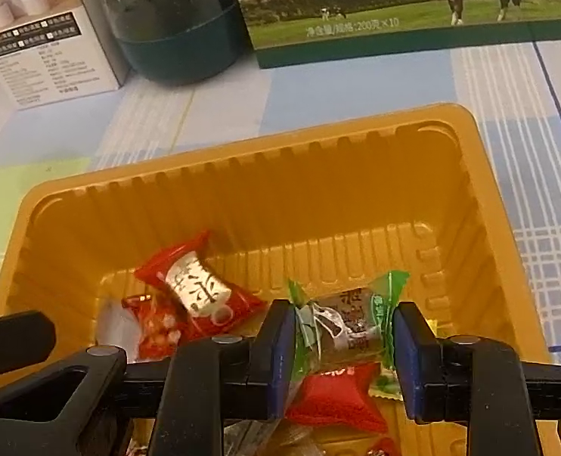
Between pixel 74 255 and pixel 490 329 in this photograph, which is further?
pixel 74 255

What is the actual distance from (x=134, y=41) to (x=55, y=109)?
136mm

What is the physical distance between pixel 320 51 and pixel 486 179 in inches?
9.49

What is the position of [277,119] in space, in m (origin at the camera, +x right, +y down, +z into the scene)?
(-0.003, -0.081, 0.422)

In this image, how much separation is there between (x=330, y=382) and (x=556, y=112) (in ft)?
0.809

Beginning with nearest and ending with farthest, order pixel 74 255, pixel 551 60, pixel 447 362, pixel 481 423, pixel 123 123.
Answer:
pixel 481 423, pixel 447 362, pixel 74 255, pixel 551 60, pixel 123 123

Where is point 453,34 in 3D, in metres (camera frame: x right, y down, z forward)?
(0.135, -0.152, 0.415)

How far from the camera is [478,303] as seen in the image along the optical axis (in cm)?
24.3

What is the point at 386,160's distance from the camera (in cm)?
29.6

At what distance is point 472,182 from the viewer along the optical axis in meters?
0.250

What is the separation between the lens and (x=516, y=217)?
12.27 inches

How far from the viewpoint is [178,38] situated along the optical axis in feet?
1.424

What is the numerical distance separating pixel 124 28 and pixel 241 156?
0.208 m

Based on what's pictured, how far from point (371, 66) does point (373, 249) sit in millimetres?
184

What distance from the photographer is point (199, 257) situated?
30.7 centimetres

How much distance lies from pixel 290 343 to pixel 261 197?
0.670 feet

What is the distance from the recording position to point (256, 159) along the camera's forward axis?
0.301 meters

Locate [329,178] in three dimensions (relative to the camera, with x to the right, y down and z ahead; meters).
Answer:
(0.026, -0.026, 0.306)

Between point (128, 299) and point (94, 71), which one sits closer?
point (128, 299)

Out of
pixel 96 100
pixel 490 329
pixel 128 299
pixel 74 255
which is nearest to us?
pixel 490 329

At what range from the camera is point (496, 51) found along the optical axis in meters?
0.410

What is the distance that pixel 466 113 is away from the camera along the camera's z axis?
27.3 centimetres

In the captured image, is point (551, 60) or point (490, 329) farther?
point (551, 60)
